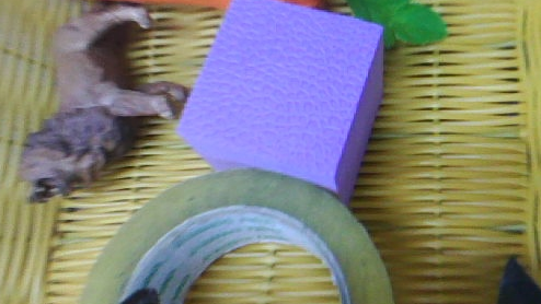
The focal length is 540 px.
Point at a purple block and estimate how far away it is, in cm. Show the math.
Pixel: (286, 96)
Endpoints: (266, 168), (306, 8)
Size in pixels = sqrt((306 - 266)**2 + (168 - 8)**2) = 165 px
Real size ~ 6.2 cm
Depth = focal length * real size / size in pixels = 540 * 6.2 / 165 = 20.3 cm
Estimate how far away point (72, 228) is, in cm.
25.8
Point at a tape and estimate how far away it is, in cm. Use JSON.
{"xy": [216, 213], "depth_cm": 20.0}
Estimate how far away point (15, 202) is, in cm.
24.9
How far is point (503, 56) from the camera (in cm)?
24.7
